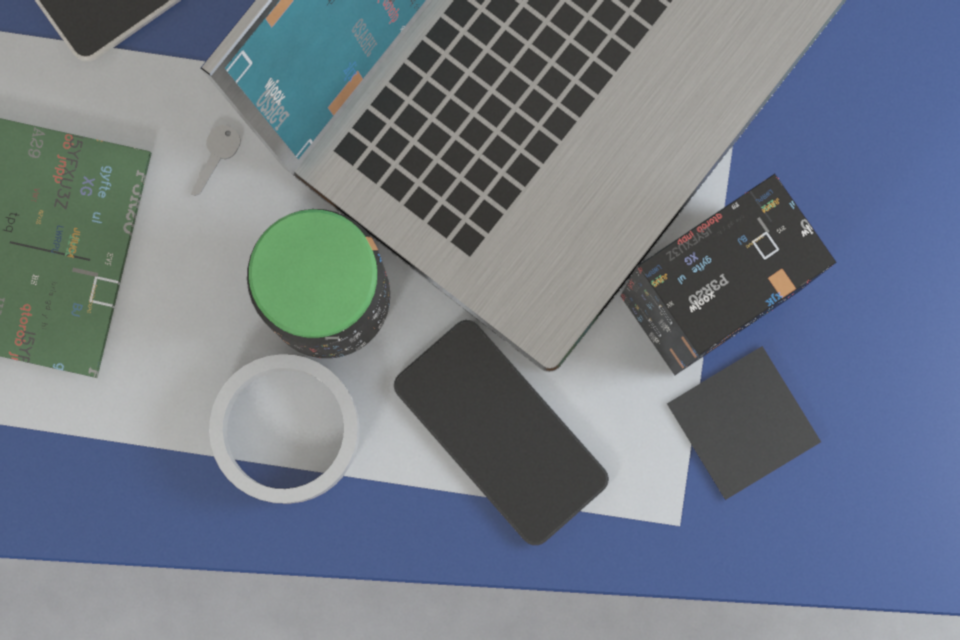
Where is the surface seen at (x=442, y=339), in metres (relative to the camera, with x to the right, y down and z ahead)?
(-0.024, 0.012, 1.364)

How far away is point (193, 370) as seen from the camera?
1.370 metres

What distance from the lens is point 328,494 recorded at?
4.474 ft

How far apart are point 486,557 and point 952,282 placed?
13.64 inches

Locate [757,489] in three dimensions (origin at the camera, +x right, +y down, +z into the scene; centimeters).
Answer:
(17.6, 10.8, 136.4)

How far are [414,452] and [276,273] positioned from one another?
0.588ft

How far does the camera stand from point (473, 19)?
54.36 inches

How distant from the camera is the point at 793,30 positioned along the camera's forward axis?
1380mm

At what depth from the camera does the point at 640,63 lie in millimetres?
1378

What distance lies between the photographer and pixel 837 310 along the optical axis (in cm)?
137.5

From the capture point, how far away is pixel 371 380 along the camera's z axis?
4.493 feet

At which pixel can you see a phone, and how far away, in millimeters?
(501, 432), 1358 millimeters

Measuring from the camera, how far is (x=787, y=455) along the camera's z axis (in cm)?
136.2

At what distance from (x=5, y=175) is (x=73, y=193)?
0.045 meters

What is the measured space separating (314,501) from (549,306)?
0.636 feet
